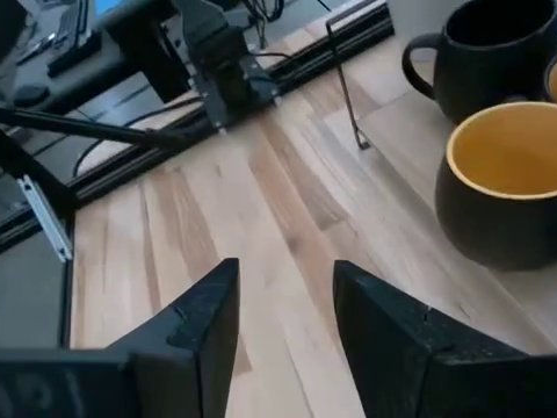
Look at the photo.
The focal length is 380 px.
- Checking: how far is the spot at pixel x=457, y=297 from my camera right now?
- 37 cm.
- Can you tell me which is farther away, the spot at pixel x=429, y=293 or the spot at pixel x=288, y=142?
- The spot at pixel x=288, y=142.
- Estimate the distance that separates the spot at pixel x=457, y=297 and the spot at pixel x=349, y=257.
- 11 cm.
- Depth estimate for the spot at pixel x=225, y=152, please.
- 62 cm.
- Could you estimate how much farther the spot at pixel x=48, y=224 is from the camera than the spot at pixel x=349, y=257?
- 16 cm.
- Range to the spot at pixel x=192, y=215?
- 56 cm.
